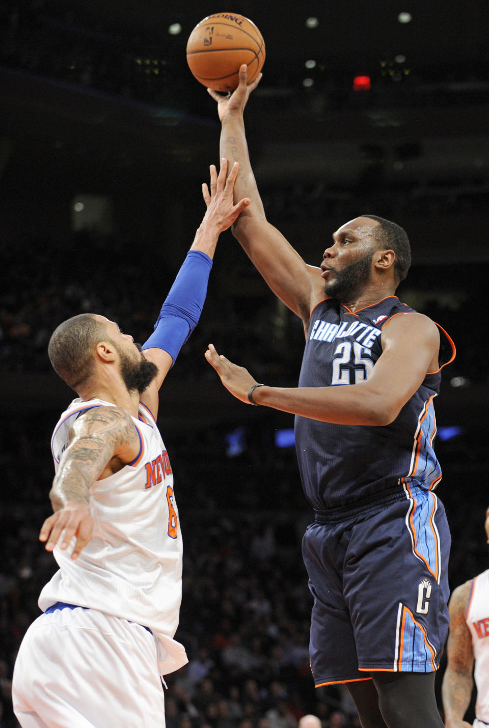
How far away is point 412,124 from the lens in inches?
694

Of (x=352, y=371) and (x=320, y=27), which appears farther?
(x=320, y=27)

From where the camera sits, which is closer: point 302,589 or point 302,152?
point 302,589

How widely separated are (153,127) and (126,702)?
654 inches

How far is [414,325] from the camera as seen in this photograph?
310 cm

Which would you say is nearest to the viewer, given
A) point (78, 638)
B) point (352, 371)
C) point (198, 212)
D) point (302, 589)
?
point (78, 638)

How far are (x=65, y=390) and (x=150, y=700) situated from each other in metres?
14.1

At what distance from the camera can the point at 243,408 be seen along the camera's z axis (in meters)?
17.8

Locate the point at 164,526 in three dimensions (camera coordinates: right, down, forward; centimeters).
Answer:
(-30, 61, 294)

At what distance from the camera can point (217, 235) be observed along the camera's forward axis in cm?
408

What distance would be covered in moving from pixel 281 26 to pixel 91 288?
24.5 ft

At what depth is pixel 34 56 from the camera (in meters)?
16.6

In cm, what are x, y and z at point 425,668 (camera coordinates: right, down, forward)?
(63, 107, 277)

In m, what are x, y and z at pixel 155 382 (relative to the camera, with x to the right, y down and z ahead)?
(-0.40, 0.08, 3.54)

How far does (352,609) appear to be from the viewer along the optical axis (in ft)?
9.53

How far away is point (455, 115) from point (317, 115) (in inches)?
120

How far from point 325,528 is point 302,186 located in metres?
18.1

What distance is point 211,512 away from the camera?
52.7 feet

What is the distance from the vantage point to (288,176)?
2111 cm

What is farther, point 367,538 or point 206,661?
point 206,661

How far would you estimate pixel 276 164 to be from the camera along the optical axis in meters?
20.7

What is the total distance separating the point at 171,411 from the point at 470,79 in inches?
410

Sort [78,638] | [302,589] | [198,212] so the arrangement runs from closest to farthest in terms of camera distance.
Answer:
[78,638] → [302,589] → [198,212]
